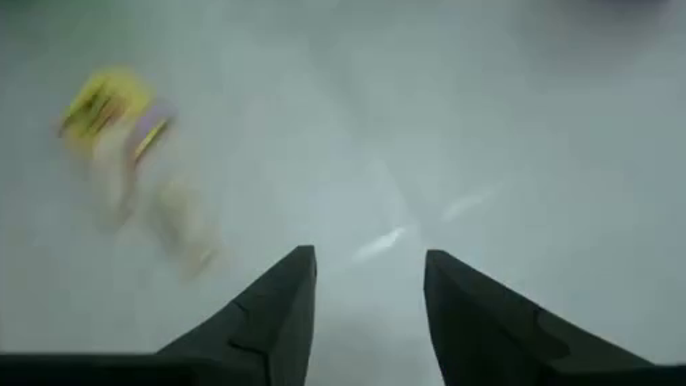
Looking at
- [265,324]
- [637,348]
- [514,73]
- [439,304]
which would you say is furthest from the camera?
[514,73]

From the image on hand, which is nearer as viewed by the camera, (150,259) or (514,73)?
(150,259)

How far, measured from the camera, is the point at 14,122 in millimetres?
357

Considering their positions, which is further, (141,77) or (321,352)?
(141,77)

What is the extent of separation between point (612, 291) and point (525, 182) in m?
0.10

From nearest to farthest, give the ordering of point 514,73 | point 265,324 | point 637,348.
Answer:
point 265,324
point 637,348
point 514,73

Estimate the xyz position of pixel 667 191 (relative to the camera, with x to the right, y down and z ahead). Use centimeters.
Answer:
(24.5, -0.1, 33.4)

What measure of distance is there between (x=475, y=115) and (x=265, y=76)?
0.18m

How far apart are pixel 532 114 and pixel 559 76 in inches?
1.74

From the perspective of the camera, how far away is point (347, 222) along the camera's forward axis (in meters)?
0.33

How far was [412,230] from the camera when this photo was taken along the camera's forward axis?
328 millimetres

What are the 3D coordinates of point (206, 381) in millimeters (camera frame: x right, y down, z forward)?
(-11, 15, 35)

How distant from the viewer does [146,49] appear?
14.95 inches

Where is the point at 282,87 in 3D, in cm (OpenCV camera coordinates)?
(-5.1, -8.9, 36.7)

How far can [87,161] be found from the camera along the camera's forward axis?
34.6 centimetres

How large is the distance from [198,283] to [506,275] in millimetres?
223

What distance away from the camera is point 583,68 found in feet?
1.21

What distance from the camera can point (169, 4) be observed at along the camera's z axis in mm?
395

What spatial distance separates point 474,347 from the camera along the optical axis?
7.8cm

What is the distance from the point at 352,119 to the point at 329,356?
0.595 ft

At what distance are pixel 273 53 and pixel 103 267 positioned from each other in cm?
22.0

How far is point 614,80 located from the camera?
1.196 ft
